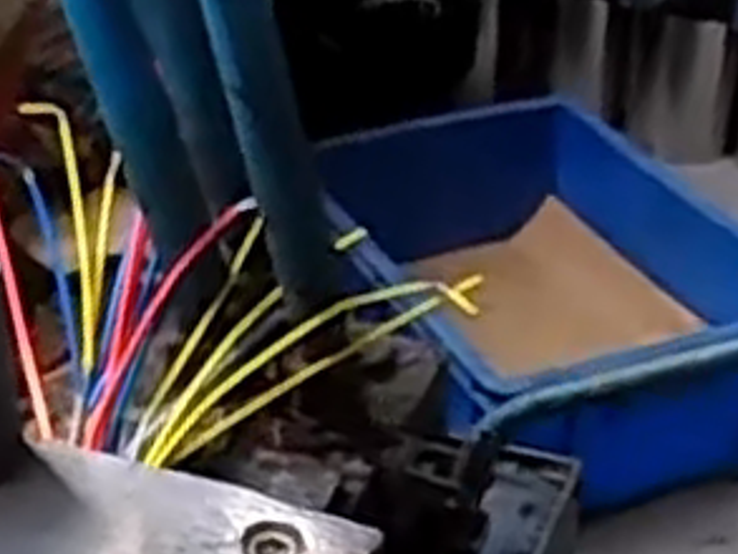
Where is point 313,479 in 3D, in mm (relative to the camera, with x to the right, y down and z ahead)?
(-23, 83, 664)

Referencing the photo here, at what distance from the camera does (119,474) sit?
0.531m

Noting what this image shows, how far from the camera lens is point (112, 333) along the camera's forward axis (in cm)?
66.3

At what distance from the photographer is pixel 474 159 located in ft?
4.971

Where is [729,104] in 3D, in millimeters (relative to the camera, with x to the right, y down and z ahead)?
(378, -181, 1706)

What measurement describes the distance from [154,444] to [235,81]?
14.6 centimetres

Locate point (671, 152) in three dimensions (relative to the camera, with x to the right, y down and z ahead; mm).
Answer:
(326, -134, 1753)

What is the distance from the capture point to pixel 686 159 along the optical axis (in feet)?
5.760

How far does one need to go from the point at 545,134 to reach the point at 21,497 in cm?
103.7

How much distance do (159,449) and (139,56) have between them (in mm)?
156

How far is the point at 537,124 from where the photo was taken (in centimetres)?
149.6

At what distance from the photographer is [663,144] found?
174.9 centimetres

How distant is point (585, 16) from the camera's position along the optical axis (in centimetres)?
171.3

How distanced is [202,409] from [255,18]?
158 mm

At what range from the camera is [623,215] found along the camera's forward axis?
4.668 feet

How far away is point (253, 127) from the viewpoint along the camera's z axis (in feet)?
2.064
